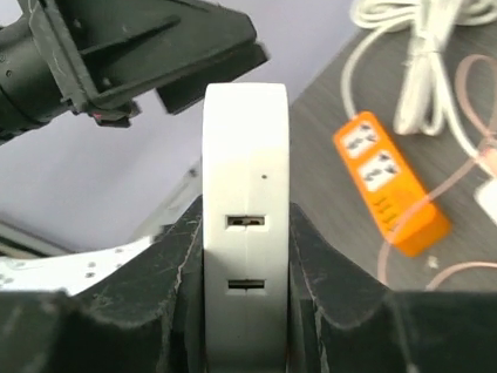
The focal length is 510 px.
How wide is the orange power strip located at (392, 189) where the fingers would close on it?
My estimate is 5.0 cm.
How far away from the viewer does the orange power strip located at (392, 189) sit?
Its depth is about 45.5 cm.
